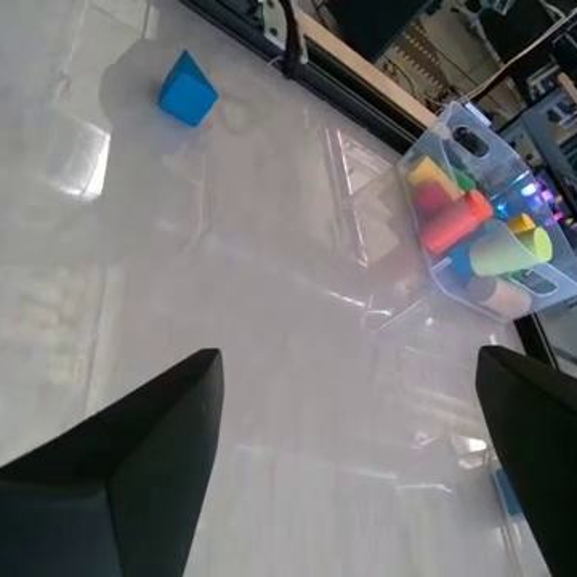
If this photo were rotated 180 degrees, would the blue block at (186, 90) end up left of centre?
No.
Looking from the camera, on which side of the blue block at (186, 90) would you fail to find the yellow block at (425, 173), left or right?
Left.
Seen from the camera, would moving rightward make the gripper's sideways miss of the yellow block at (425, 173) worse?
No.
